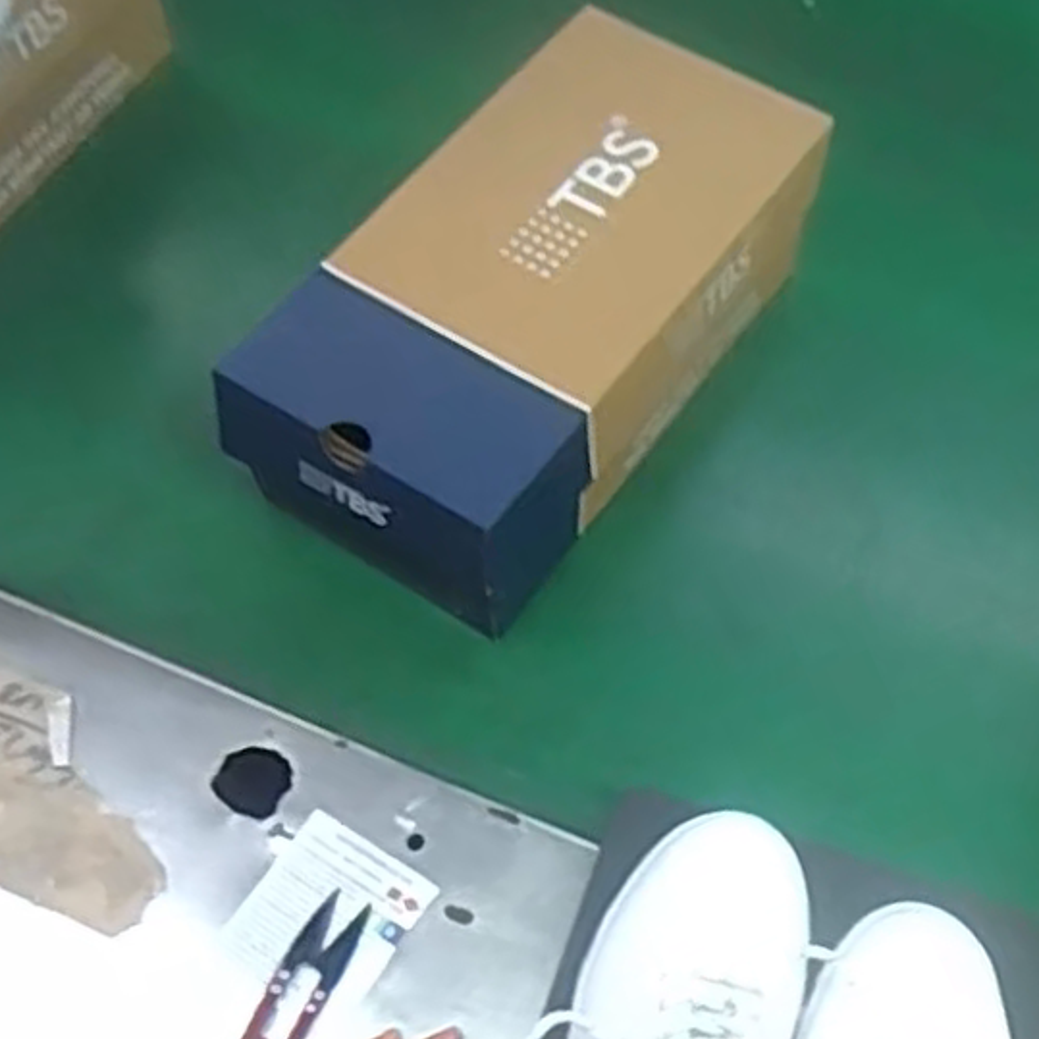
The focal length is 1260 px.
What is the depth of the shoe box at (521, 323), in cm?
70.8
